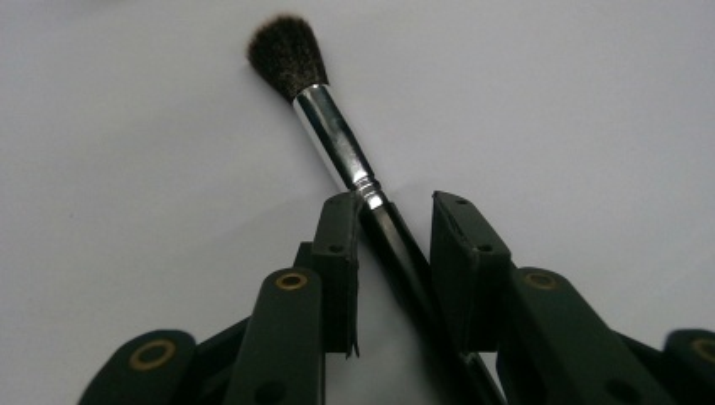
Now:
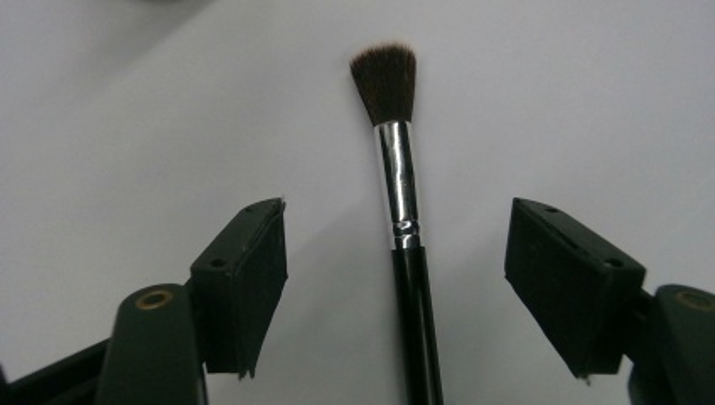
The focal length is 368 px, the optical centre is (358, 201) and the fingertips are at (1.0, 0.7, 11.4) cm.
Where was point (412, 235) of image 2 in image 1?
[376, 192]
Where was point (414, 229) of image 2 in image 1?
[375, 185]
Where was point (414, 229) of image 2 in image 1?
[375, 185]
